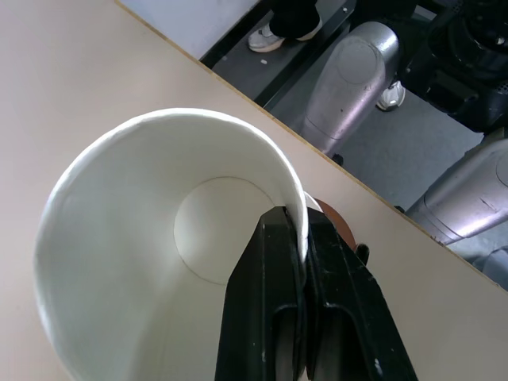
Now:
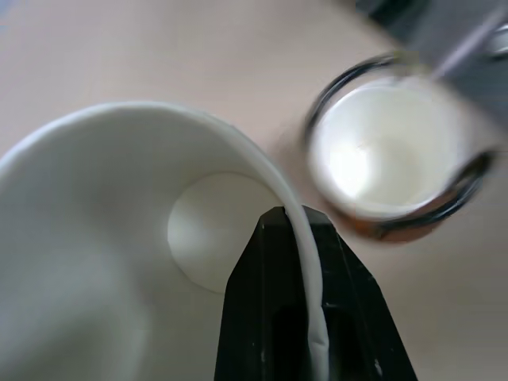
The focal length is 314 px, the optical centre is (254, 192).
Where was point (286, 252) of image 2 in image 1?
on the gripper
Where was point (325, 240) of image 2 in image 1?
on the gripper
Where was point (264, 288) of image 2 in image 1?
on the gripper
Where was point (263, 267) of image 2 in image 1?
on the gripper
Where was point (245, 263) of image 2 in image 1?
on the gripper
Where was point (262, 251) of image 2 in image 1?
on the gripper
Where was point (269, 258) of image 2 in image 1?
on the gripper
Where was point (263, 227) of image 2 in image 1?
on the gripper
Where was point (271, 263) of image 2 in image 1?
on the gripper
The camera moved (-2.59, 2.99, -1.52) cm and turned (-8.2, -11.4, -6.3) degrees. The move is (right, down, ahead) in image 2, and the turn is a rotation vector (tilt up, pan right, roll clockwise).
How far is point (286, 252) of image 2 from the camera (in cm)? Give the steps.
In image 1: it moves with the camera, so can't triangulate
Estimated depth ~ 6.6 cm
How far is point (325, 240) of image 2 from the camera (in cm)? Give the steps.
In image 1: it moves with the camera, so can't triangulate
Estimated depth ~ 6.7 cm
